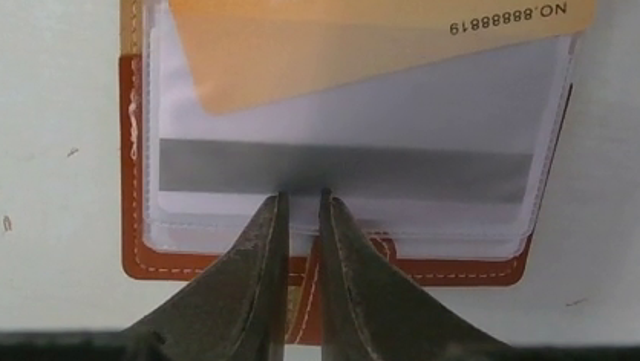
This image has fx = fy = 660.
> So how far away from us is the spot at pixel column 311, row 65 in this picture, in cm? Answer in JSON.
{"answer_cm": 13.5}
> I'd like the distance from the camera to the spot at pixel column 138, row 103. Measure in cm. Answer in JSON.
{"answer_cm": 14.2}
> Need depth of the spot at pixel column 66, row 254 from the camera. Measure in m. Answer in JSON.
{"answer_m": 0.162}
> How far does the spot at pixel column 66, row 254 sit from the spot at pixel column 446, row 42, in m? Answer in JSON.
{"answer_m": 0.103}
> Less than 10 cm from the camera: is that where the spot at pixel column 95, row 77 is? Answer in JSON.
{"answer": false}
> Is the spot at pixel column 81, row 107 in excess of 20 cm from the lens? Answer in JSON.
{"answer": false}
